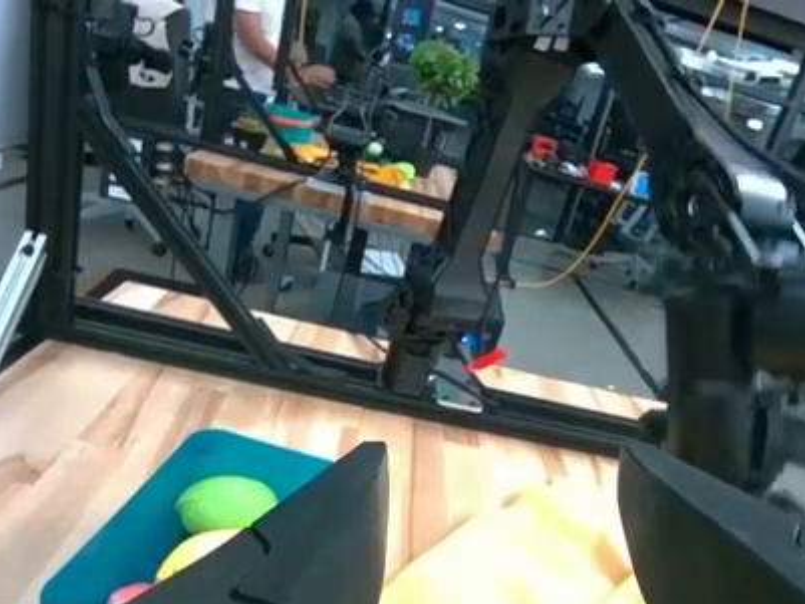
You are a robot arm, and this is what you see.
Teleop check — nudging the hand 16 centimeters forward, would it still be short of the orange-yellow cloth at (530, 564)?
yep
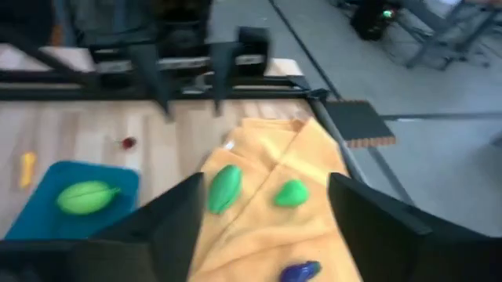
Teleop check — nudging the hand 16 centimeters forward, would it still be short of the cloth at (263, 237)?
yep
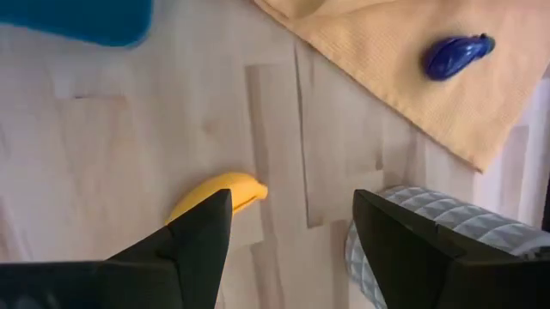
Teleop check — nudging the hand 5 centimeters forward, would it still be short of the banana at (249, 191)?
yep
